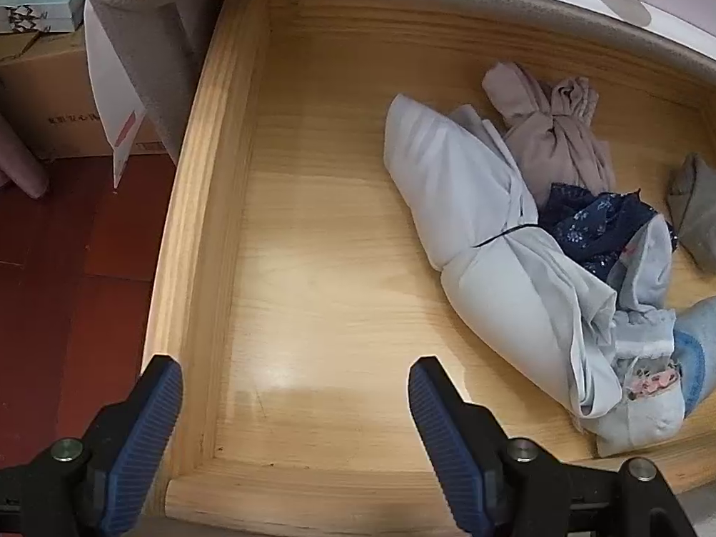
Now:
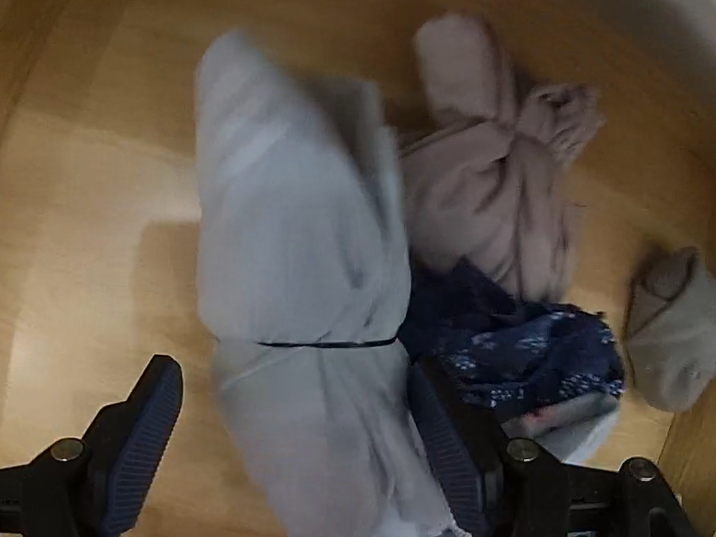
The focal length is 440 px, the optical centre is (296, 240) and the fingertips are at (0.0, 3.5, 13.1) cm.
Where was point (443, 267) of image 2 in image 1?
[544, 197]
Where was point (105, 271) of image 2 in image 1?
[343, 257]
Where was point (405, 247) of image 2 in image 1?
[522, 179]
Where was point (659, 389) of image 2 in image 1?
[714, 255]
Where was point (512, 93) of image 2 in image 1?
[543, 94]
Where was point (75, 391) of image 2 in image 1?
[340, 346]
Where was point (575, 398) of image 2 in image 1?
[639, 229]
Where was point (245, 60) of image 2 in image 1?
[414, 105]
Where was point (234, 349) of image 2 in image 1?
[459, 260]
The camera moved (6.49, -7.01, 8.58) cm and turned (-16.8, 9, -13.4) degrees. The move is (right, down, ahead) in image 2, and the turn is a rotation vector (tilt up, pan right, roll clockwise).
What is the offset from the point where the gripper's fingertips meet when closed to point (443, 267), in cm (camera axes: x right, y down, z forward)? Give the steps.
Same point in image 1: (544, 197)
Lens distortion: noticeable, but triangulation still works here
With the camera's turn undone = (544, 197) rotated by (16.8, -9, 13.4) degrees = (488, 120)
Parallax in y = 120 - 267 = -147 px
Pixels from centre = 120 - 240 = -120 px
Depth = (focal length · move down - pixels from centre · move ahead) / parallax = (440 · (-7.01) - (-120) · 8.58) / (-147) = (-3084.4 - (-1029.6)) / (-147) = -2054.8 / (-147) = 14.0 cm
Right of the camera ≈ 4.9 cm
Down from the camera ≈ 0.9 cm
From the fingertips = (right, down, depth) - fingertips = (4.9, 0.9, 14.0) - (0.0, 3.5, 13.1) = (4.9, -2.6, 0.9) cm
If I closed now, would that point be between the fingertips? no
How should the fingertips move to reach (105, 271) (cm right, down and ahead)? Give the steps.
Same point in image 1: (343, 257)
Lens distortion: too large to triangulate
Depth ≈ 15.1 cm
Right of the camera ≈ -7.0 cm
Down from the camera ≈ 1.1 cm
From the fingertips = (right, down, depth) - fingertips = (-7.0, 1.1, 15.1) - (0.0, 3.5, 13.1) = (-7.0, -2.4, 2.0) cm
If I closed now, would that point be between the fingertips? no
